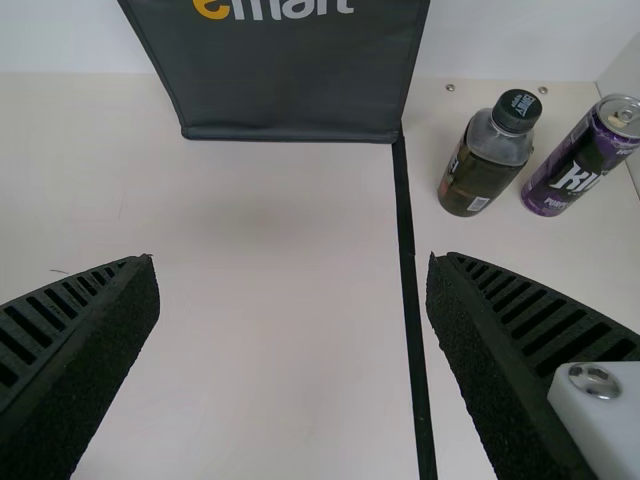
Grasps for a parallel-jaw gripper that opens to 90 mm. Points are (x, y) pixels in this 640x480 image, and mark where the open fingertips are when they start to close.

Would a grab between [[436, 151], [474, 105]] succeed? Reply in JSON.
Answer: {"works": false, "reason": "misses"}

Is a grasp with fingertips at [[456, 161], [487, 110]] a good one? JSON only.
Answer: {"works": false, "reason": "finger_hits_object"}

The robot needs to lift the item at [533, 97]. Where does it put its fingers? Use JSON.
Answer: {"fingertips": [[470, 114], [541, 144]]}

